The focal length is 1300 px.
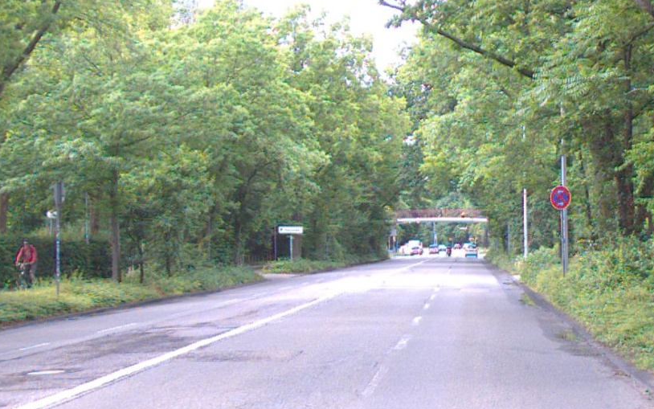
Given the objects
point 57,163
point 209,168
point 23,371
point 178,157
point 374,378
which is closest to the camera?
point 374,378

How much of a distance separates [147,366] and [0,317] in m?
13.8

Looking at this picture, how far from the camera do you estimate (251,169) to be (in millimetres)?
63575

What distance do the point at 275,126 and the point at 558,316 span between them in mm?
31482

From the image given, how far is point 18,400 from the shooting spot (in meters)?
13.4

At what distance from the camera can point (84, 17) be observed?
32136 mm

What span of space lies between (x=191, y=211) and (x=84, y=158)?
28.9 ft

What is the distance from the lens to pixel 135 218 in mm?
45780

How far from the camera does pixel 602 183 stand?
1311 inches

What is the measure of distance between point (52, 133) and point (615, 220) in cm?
2127

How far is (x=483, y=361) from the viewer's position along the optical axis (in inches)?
669

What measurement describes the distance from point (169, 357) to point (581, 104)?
1282 cm

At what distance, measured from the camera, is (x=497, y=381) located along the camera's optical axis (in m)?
14.5

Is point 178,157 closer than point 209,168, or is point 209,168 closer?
point 178,157

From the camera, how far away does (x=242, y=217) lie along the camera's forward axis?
208ft

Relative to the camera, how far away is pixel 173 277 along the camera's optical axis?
157ft

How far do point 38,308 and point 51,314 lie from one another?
1086 mm

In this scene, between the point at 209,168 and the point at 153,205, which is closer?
the point at 153,205

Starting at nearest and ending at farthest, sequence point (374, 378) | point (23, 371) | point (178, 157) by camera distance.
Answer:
point (374, 378)
point (23, 371)
point (178, 157)

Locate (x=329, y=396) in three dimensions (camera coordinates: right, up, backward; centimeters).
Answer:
(3, -184, -1308)

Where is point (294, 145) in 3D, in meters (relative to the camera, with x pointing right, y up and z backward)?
(-1.63, 2.89, -68.07)

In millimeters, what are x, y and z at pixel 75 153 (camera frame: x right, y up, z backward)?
(-7449, 1443, -40271)
